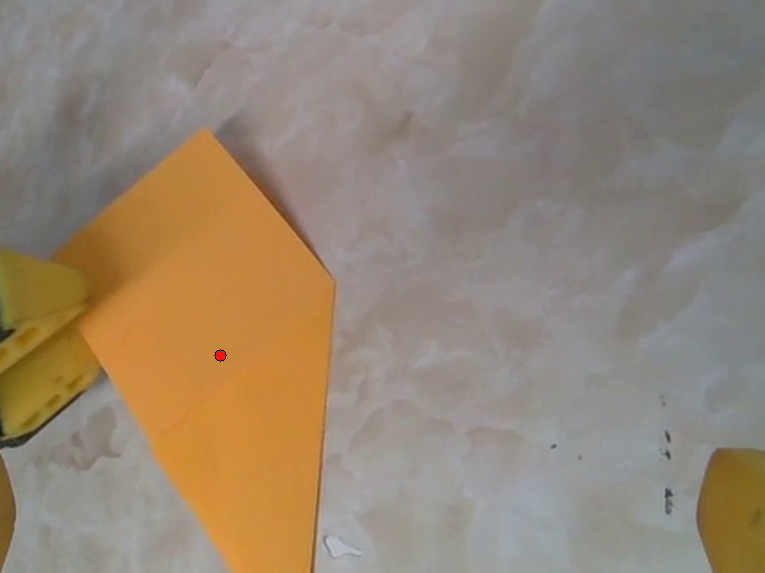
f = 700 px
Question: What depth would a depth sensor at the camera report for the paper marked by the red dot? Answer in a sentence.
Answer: The paper marked by the red dot sits 28 cm from the camera.

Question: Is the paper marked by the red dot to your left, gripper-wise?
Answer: Yes.

